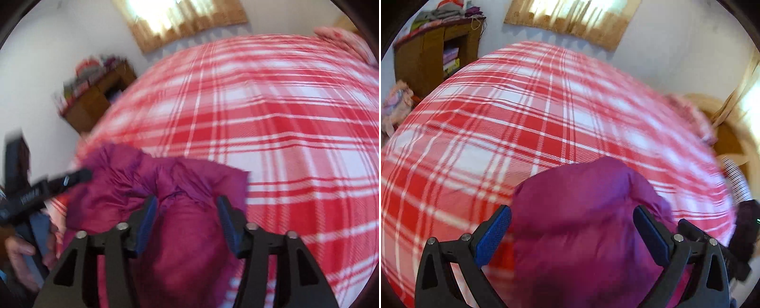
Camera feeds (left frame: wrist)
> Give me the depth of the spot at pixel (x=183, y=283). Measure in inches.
About 3.9 in.
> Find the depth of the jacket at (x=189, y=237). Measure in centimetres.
Roughly 12.8 cm from the viewpoint.
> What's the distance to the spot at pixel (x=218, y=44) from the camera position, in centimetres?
It's about 70.1 cm away.
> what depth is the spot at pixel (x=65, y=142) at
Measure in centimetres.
Looks like 139.7 cm.
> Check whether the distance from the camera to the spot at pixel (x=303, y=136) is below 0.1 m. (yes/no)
no
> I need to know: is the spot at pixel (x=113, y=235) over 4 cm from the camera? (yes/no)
yes
